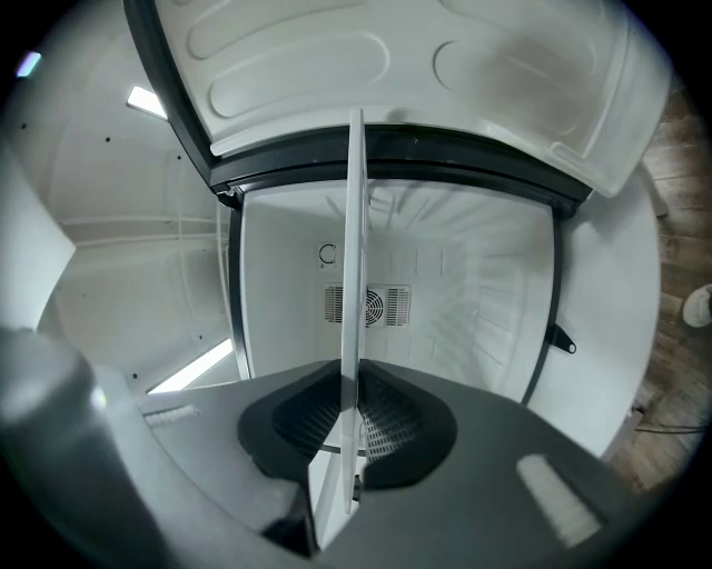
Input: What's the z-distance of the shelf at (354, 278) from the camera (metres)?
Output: 0.098 m
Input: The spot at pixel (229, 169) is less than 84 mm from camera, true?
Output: no
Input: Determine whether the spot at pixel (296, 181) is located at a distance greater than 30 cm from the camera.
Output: no
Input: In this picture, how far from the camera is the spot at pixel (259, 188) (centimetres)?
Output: 17.9 cm
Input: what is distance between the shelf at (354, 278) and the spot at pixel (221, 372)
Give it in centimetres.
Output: 335.5 cm
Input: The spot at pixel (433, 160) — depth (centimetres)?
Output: 11.9 cm
